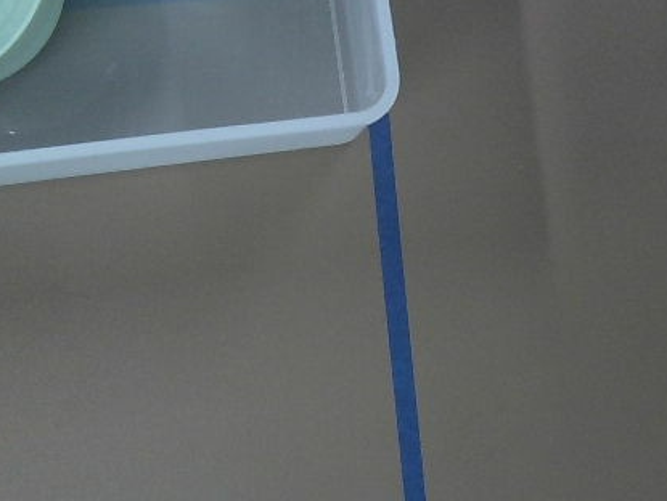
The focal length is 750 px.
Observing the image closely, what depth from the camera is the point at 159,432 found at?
34.8 cm

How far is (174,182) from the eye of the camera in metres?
0.348

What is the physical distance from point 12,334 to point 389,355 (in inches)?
6.78

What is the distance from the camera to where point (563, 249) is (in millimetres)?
344

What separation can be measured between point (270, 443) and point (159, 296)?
0.279ft

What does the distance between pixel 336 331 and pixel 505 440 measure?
3.73 inches

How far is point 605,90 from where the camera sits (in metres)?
0.344

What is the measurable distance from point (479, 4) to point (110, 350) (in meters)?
0.233

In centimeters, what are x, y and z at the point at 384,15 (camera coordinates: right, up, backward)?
(1.7, 7.8, -24.9)

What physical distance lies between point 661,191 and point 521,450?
0.454 feet

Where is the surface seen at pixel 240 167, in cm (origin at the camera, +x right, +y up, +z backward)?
(-4.2, 3.8, -34.7)

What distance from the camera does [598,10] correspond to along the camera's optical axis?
0.343m

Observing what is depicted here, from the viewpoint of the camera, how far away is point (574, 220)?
344 millimetres

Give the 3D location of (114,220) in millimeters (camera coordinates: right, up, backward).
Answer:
(-99, 13, -348)

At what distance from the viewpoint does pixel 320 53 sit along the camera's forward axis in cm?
34.6

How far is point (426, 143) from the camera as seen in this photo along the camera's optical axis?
1.133ft

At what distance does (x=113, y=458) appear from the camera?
0.348 metres

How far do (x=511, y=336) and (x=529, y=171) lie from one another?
7.8 cm
